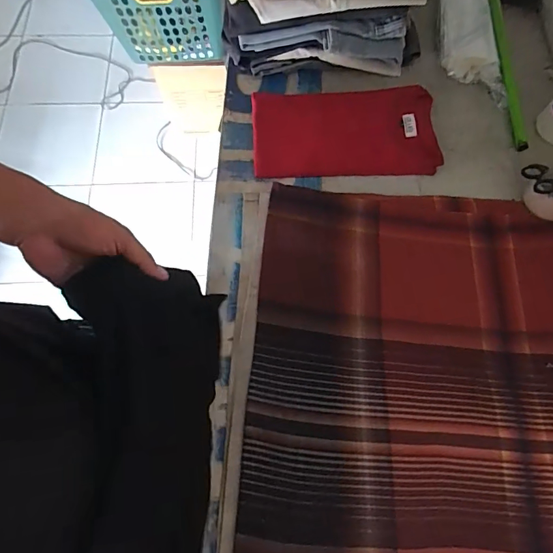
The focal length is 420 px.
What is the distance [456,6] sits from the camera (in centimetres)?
82.7

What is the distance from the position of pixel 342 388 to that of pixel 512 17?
89.3 centimetres

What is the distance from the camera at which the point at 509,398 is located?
1.969 ft

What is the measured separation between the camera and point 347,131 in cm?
74.0

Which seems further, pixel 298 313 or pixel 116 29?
pixel 116 29

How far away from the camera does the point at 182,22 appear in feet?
4.007

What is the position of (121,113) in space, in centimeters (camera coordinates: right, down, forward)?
(-64.6, -68.5, 178.8)

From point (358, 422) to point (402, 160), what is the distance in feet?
1.488

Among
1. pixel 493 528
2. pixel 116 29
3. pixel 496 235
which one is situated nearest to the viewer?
pixel 493 528

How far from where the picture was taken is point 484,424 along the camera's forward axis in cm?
58.9

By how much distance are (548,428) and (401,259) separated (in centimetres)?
31.5

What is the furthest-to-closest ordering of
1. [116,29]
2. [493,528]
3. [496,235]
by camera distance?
[116,29]
[496,235]
[493,528]

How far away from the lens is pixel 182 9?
1175 mm

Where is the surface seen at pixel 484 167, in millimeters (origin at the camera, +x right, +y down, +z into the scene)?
(385, -202, 752)

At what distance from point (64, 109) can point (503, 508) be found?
198.9 cm

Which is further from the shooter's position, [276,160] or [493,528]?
[276,160]

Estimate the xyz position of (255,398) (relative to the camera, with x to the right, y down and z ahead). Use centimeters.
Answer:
(-2.8, 17.2, 60.7)

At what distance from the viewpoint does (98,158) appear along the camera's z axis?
1.809 m

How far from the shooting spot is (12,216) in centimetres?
39.2

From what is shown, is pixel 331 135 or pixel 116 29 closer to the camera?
pixel 331 135

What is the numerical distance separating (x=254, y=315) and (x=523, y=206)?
1.627 feet

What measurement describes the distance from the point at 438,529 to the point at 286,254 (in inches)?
17.02

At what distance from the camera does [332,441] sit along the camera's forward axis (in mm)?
583
